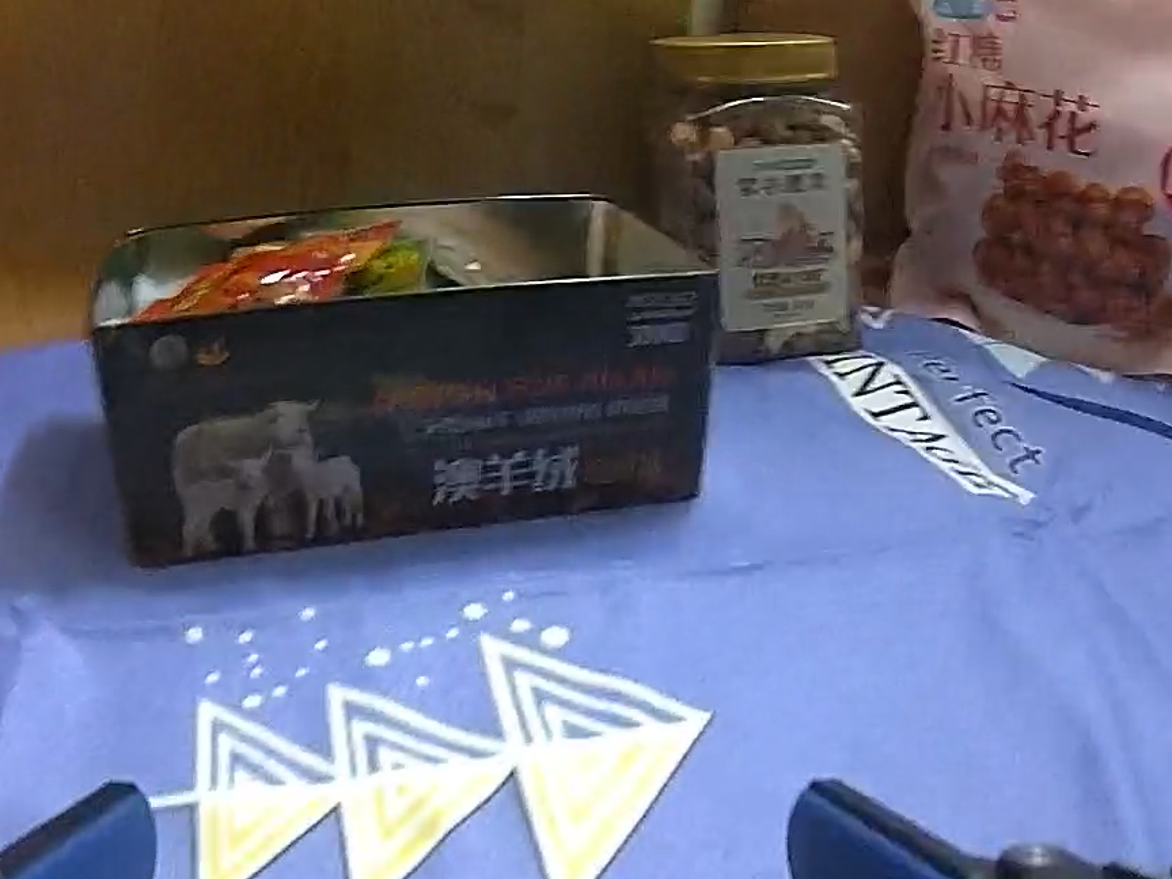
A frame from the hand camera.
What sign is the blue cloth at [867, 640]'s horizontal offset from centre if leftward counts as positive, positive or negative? Negative
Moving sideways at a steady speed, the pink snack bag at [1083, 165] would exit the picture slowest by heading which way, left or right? Left
